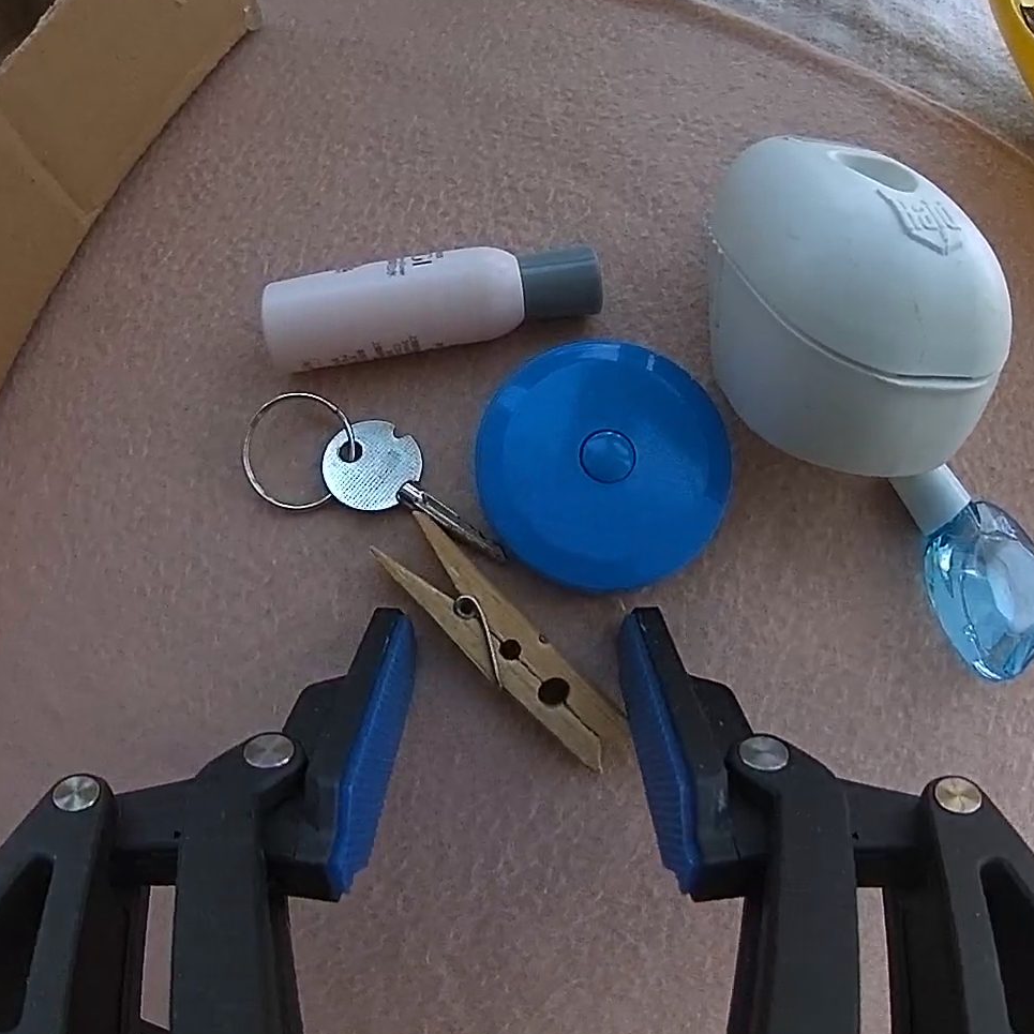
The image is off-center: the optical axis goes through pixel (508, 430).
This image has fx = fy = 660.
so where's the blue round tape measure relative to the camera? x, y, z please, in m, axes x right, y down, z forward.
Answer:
(0.016, 0.001, 0.122)
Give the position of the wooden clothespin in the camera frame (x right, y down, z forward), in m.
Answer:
(0.000, 0.038, 0.121)
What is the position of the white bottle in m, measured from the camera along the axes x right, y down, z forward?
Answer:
(-0.022, -0.030, 0.129)
